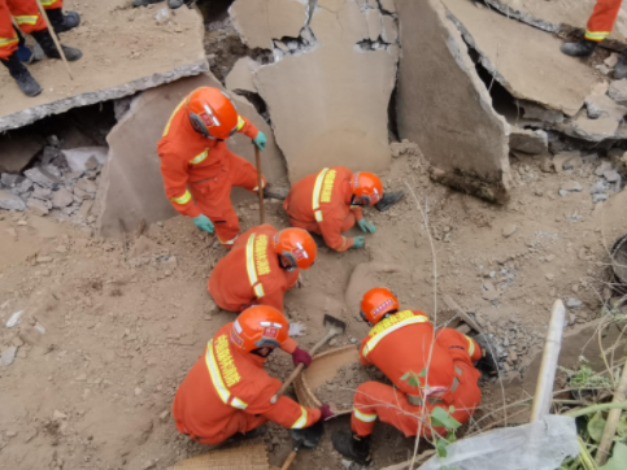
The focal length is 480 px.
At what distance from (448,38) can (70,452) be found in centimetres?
411

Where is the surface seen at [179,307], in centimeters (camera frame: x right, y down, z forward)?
(-104, 56, 378)

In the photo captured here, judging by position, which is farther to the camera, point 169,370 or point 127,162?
point 127,162

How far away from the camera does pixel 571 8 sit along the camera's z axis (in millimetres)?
4369

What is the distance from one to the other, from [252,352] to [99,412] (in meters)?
1.16

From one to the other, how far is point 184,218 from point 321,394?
2005mm

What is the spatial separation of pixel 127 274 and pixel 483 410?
2.84 m

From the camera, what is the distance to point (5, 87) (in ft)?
12.9

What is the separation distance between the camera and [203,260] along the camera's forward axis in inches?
163

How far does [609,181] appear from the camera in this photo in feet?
12.8

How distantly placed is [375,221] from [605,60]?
2552 millimetres

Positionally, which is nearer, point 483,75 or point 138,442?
point 138,442

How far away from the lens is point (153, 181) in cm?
423

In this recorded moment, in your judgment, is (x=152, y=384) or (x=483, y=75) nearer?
(x=152, y=384)

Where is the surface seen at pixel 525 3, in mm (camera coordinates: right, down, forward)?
(1990, -2179, 4360)

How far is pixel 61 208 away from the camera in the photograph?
4154 millimetres

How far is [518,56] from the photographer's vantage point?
4.10 meters

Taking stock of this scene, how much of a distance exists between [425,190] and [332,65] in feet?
4.83

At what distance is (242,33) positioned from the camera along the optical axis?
14.0ft

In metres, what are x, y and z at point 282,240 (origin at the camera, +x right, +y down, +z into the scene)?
(-0.22, 0.04, 3.37)

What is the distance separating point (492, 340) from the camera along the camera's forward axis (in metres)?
3.43
